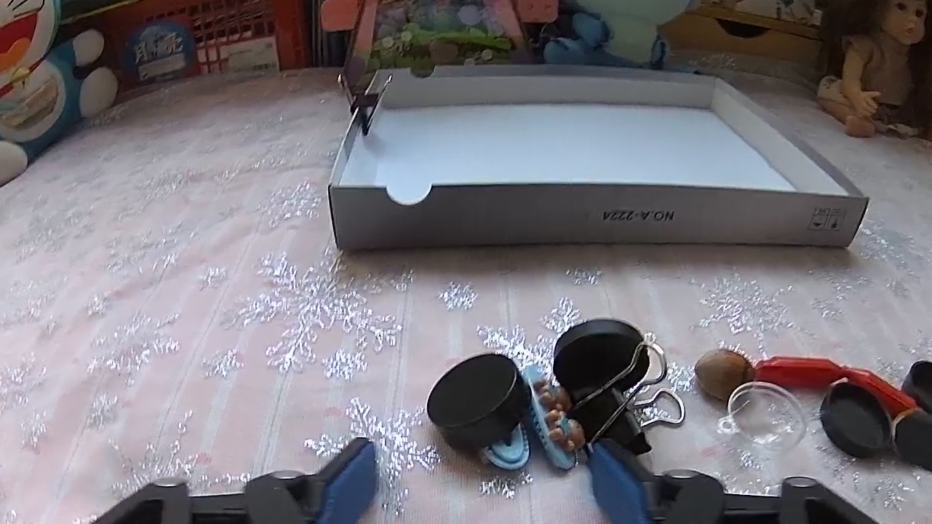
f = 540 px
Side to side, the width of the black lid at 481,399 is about 1.2 inches.
